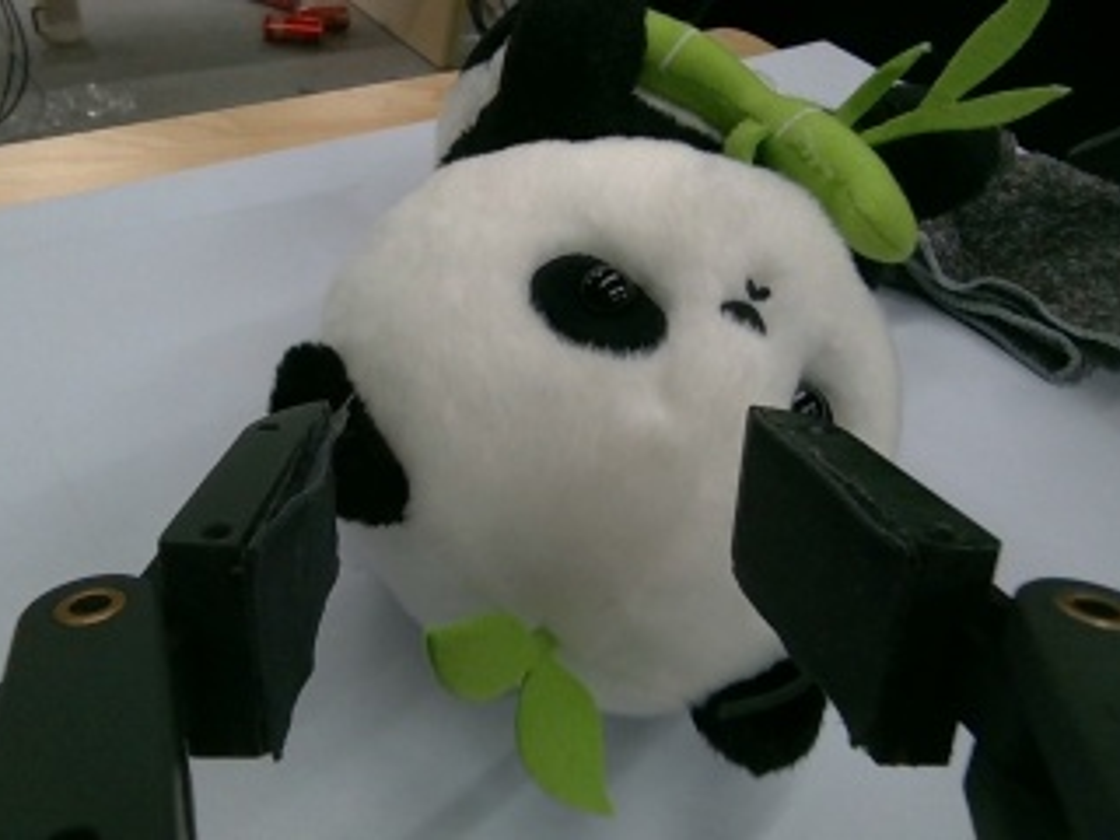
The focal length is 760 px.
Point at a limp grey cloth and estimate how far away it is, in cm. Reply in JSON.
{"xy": [1083, 295], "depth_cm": 33.3}
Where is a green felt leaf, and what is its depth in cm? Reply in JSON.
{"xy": [561, 747], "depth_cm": 14.5}
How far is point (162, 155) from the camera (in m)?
0.34
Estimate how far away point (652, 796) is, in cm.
18.2
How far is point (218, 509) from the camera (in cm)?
7.4
